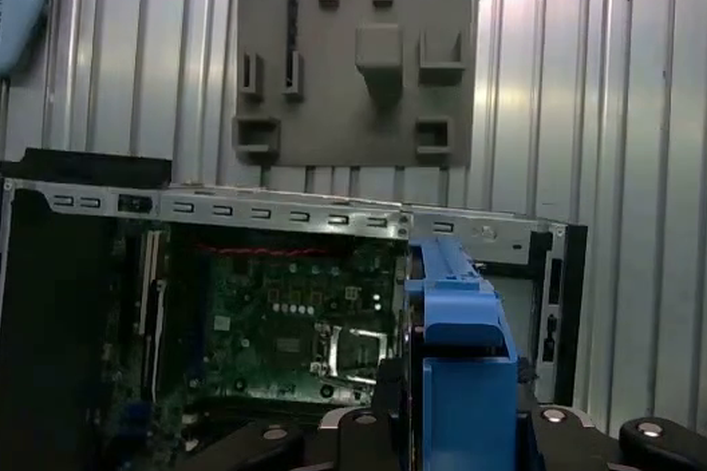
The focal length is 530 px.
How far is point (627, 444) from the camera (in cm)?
10.7
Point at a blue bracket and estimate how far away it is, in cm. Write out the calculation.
Position in the image: (470, 353)
Edge pixels: (423, 363), (517, 354)
Apparent span = √((517 − 423)² + (363 − 354)²) = 94 px
Actual span ≈ 2.1 cm
Depth = focal length × actual span ÷ apparent span = 530 × 2.1 ÷ 94 = 11.8 cm
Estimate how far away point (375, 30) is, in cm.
33.5
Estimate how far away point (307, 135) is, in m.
0.470
